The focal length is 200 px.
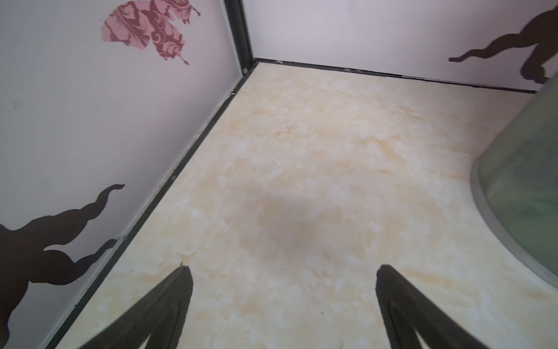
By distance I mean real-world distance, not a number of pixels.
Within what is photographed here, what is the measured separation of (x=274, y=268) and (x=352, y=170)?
0.17 meters

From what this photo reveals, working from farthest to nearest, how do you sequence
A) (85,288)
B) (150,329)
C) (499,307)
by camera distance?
(85,288) → (499,307) → (150,329)

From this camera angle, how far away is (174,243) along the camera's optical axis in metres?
0.27

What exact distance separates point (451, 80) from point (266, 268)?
50.7 centimetres

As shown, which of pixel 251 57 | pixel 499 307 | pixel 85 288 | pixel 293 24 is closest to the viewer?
pixel 499 307

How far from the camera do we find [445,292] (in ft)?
0.70

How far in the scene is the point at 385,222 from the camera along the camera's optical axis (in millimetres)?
256

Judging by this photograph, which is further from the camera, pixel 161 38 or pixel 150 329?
pixel 161 38

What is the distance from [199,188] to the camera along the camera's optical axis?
31.2cm

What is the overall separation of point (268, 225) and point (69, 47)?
30.5 cm

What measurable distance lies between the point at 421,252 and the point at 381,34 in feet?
1.28

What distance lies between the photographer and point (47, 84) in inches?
8.49

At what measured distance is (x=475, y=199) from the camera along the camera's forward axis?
0.26 meters

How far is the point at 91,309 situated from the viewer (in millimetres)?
240

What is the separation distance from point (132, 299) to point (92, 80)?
0.846 ft

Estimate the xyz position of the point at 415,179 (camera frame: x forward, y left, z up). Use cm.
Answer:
(28.2, -19.8, -0.6)

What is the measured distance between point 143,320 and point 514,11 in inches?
22.91

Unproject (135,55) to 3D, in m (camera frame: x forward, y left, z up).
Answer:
(0.286, 0.212, 0.164)

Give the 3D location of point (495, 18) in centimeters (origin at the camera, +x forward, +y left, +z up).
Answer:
(32.1, -37.2, 25.2)

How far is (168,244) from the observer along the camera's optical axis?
0.890ft

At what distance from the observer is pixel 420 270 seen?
0.22 m

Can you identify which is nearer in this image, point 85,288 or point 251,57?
point 85,288
